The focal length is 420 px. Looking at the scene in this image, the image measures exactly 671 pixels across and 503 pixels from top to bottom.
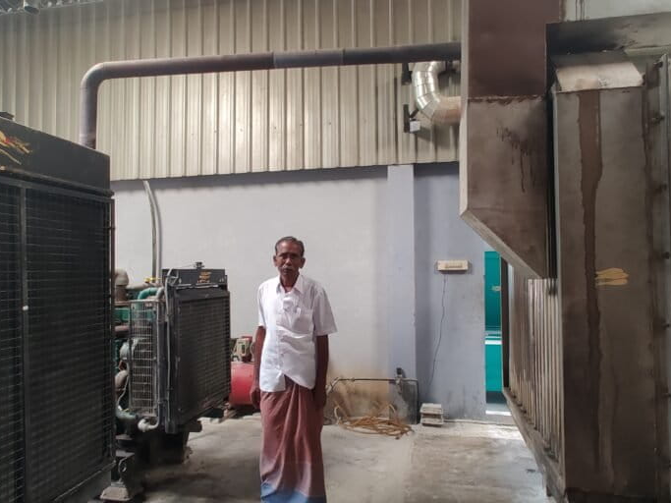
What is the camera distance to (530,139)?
192 centimetres

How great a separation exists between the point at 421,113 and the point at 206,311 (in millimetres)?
3526

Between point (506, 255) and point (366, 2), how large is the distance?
184 inches

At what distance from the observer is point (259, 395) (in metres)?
3.22

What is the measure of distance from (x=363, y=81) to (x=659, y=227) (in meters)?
4.50

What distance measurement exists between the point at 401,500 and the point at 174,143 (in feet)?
17.5

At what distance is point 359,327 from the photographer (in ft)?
18.1

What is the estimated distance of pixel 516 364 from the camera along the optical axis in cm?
325

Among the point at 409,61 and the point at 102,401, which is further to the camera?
the point at 409,61

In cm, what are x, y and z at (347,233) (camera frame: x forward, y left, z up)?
(561, -15, 24)

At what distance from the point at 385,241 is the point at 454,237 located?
2.85 feet

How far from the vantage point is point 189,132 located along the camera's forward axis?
6033 millimetres

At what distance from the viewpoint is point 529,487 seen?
11.5 ft

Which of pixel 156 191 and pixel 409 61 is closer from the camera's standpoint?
pixel 409 61

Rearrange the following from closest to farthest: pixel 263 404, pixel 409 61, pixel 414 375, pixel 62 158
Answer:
pixel 62 158
pixel 263 404
pixel 409 61
pixel 414 375

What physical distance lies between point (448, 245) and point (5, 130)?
4.64 meters

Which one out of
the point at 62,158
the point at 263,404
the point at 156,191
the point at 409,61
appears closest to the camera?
the point at 62,158

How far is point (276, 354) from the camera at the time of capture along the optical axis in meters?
2.90

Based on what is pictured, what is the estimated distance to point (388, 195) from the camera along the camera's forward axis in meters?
5.50

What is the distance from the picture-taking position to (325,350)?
118 inches

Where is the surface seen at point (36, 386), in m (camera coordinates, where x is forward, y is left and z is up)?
(1.86, 1.36, -0.61)

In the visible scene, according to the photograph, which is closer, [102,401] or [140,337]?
[102,401]

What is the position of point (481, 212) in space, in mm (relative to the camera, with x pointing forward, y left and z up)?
(1925, -665, 176)
